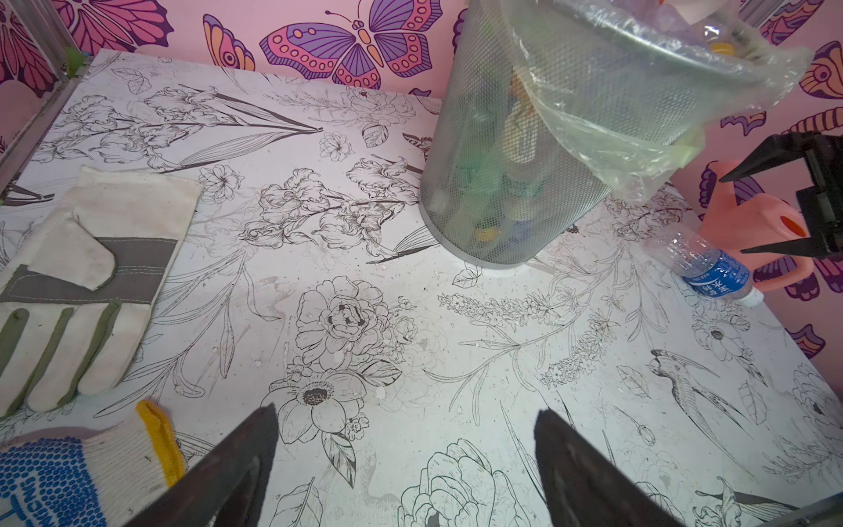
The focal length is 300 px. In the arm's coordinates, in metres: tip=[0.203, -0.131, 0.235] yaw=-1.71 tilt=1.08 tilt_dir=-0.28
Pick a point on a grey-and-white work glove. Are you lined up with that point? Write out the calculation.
Grey-and-white work glove: pixel (83, 277)
Going straight down, the gripper lands at: (348, 457)
Gap right in the image ≈ -0.275 m
Gap up in the image ≈ 0.139 m
Image right, in the arm's axes = (cos(yaw), sin(yaw)) = (cos(-1.71), sin(-1.71)) = (-0.139, -0.990)
Image up, in the arm's axes = (-sin(yaw), cos(yaw)) = (0.990, -0.139)
Move = gap right × image right + gap up × image up = -0.275 × (-0.139, -0.990) + 0.139 × (0.990, -0.139) = (0.176, 0.253) m
New position = tip + move = (0.203, -0.131) + (0.176, 0.253) = (0.379, 0.122) m
Distance to move = √(0.176² + 0.253²) = 0.308 m
Lined up (within 0.02 m)? 0.308 ≥ 0.02, so no
